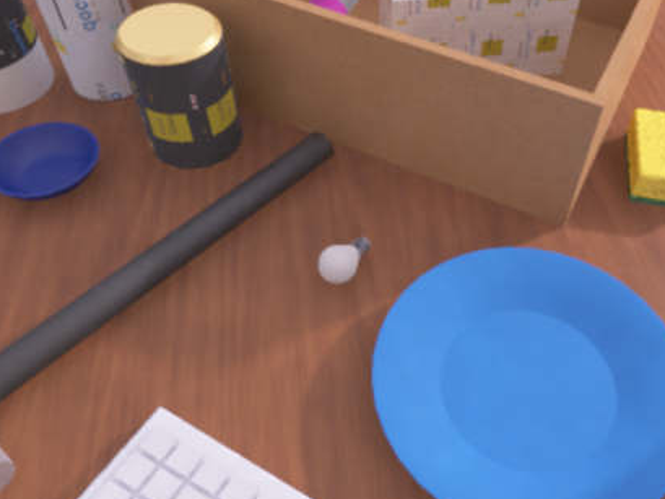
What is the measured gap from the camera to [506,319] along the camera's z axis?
454 millimetres

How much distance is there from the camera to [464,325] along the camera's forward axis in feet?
1.483

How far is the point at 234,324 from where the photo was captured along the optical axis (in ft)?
1.542

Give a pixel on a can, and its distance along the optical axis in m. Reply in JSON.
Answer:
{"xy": [82, 10], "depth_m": 0.553}

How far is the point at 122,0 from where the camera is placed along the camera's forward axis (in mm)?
574

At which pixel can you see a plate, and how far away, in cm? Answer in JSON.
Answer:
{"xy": [534, 394], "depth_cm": 41.7}

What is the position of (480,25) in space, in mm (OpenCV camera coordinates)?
(131, -198, 576)

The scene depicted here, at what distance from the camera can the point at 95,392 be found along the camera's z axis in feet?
1.458

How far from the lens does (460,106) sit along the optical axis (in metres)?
0.479

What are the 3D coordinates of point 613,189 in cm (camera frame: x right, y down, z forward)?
(23.4, -5.0, 53.1)

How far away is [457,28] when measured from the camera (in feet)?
1.892

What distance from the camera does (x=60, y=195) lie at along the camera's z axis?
541 mm
